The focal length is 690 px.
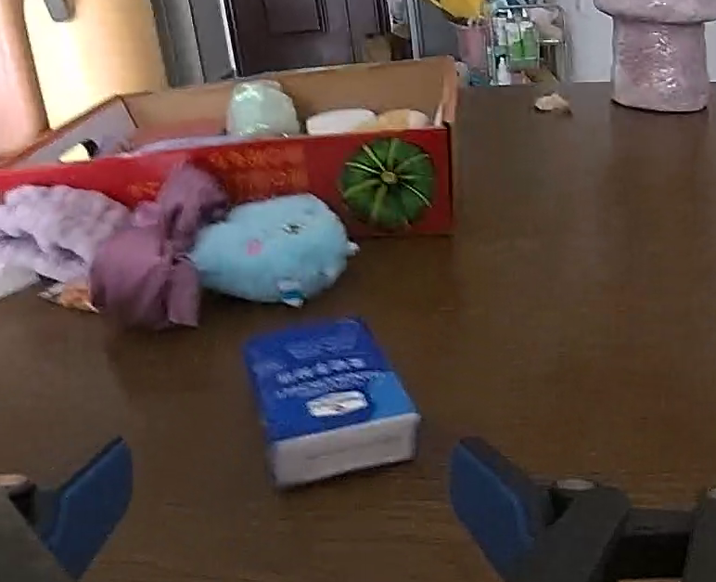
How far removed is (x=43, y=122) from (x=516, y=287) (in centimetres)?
61.2

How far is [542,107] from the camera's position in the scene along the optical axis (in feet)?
2.173

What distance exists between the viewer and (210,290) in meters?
0.392

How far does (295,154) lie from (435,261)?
0.105m

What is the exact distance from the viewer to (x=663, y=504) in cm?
21.8

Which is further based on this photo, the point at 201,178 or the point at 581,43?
the point at 581,43

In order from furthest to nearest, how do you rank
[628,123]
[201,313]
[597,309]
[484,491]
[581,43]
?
1. [581,43]
2. [628,123]
3. [201,313]
4. [597,309]
5. [484,491]

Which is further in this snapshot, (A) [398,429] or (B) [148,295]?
(B) [148,295]

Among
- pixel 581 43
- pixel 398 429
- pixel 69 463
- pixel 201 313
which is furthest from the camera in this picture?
pixel 581 43

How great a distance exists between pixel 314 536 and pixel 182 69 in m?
4.306

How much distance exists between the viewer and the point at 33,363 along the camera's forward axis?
34.3 centimetres

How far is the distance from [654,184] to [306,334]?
312 millimetres

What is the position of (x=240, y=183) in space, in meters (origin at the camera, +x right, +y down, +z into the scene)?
(-0.072, -0.067, 0.422)

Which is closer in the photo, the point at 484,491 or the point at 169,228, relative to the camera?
the point at 484,491

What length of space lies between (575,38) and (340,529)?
2.050 m

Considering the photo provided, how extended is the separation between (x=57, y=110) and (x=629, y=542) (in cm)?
71.9

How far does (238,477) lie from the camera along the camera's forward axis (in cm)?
25.6

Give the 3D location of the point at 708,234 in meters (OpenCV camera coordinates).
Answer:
(0.219, -0.034, 0.390)

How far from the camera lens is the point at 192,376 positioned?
320 mm

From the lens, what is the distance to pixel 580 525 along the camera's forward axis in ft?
0.275

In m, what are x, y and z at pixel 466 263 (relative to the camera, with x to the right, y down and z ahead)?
(0.062, -0.016, 0.393)

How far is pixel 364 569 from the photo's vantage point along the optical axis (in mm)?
211

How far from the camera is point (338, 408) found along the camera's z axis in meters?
0.246
